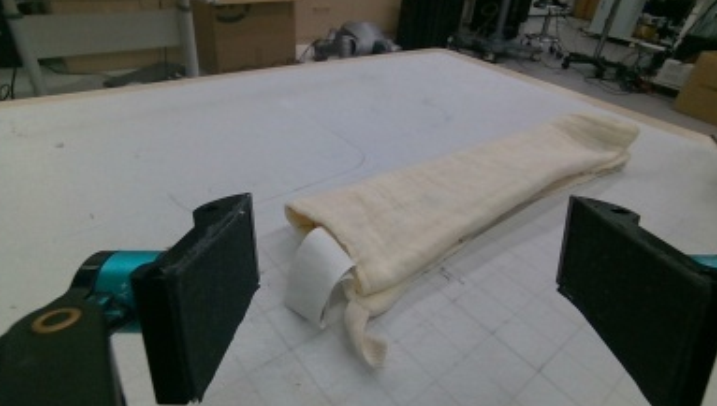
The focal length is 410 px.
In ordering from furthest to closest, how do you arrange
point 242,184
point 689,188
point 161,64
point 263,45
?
point 263,45 > point 161,64 > point 689,188 > point 242,184

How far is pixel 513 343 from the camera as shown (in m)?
0.185

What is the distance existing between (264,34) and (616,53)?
9.962ft

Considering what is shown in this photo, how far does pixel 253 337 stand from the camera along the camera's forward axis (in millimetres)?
178

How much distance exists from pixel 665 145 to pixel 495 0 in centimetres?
375.5

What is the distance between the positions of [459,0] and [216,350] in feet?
12.468

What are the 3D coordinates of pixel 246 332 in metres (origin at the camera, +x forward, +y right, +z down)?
(0.180, -0.049, 0.057)

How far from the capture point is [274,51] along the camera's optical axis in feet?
8.265

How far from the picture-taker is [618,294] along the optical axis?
0.080 m

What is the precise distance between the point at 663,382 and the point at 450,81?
0.484 meters

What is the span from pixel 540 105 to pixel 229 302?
1.529ft

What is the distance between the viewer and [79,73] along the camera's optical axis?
2.224 meters

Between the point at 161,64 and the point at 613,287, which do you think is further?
the point at 161,64

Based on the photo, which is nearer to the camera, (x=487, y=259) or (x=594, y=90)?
(x=487, y=259)

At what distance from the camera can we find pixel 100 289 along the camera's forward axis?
75 mm

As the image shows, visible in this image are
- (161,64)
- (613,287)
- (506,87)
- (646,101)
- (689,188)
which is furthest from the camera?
(646,101)

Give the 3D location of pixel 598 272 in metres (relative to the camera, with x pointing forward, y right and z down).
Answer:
(0.087, 0.052, 0.015)

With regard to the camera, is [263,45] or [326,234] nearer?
[326,234]

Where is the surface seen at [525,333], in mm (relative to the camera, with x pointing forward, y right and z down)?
(190, 79, 62)

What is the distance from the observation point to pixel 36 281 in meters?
0.195

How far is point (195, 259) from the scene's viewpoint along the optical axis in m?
0.072

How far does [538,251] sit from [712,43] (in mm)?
3828

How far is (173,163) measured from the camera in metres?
0.291
